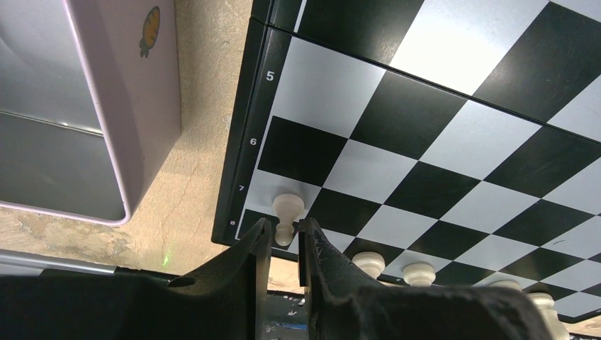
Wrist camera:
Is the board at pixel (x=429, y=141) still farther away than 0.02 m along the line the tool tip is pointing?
No
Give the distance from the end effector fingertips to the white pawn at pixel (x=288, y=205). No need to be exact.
0.01 m
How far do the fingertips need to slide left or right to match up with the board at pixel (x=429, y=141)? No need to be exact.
Right by 0.06 m
